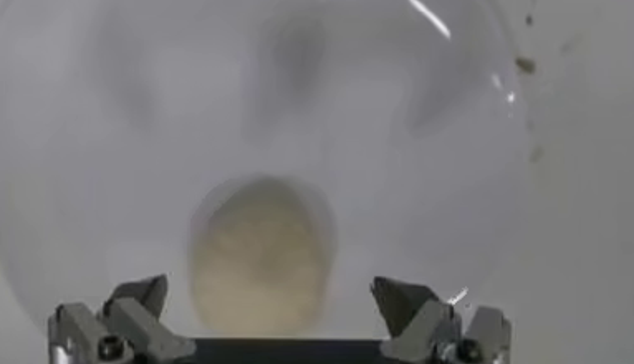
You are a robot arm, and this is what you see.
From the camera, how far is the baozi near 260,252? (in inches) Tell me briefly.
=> Roughly 13 in from the viewpoint.
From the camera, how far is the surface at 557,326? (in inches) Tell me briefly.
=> Roughly 14 in from the viewpoint.
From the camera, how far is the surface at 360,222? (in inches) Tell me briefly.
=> Roughly 13 in from the viewpoint.
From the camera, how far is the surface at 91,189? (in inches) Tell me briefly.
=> Roughly 12 in from the viewpoint.
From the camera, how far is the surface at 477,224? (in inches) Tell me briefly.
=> Roughly 13 in from the viewpoint.
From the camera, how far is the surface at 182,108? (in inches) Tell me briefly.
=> Roughly 12 in from the viewpoint.
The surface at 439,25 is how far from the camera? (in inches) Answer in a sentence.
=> The depth is 13 in.
